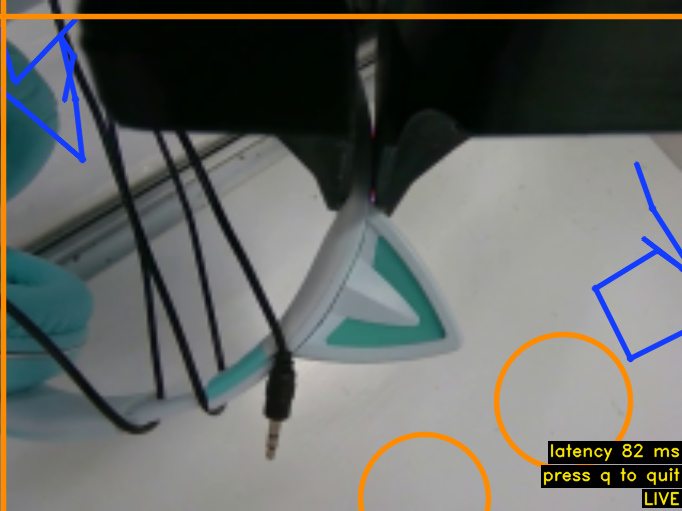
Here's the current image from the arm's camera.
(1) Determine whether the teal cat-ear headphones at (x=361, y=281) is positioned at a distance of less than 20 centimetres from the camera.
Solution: yes
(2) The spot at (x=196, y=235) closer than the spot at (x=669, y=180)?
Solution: yes
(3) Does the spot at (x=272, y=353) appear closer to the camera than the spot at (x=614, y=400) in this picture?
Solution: yes
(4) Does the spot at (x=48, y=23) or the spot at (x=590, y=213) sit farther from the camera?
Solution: the spot at (x=590, y=213)
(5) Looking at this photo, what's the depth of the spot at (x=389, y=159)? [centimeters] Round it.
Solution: Depth: 9 centimetres.
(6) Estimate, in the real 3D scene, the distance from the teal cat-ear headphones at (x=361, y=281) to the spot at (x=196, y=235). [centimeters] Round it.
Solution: I'd say 23 centimetres.
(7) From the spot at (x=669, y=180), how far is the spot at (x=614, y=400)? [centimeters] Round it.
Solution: Best guess: 29 centimetres.
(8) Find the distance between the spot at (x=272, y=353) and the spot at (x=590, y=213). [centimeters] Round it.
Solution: Roughly 44 centimetres.
